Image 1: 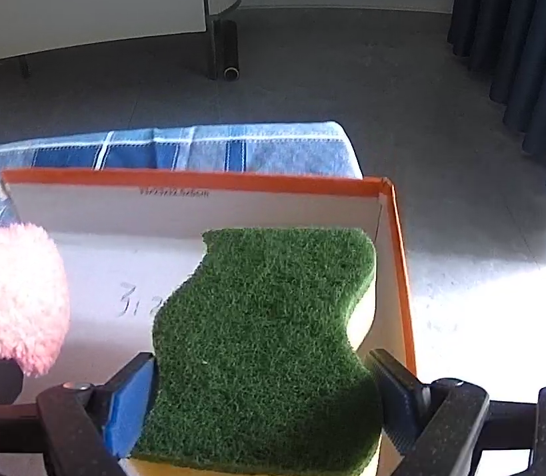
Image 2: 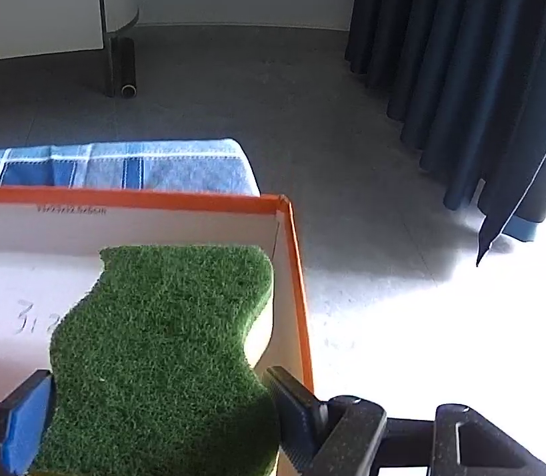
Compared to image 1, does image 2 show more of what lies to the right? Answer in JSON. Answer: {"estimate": "yes"}
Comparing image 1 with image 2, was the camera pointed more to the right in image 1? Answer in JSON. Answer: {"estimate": "no"}
